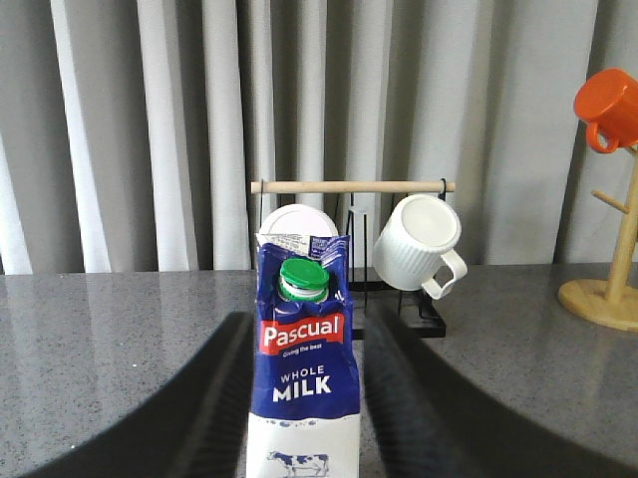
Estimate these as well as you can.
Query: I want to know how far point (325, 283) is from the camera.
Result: 29.3 centimetres.
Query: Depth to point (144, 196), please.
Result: 75.3 centimetres.
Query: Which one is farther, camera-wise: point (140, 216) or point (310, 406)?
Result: Point (140, 216).
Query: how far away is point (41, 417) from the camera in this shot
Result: 45.0 centimetres.
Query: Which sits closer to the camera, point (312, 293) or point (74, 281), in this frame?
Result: Point (312, 293).
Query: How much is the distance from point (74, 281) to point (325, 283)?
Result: 55.2 centimetres.
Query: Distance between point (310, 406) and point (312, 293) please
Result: 6.9 centimetres.
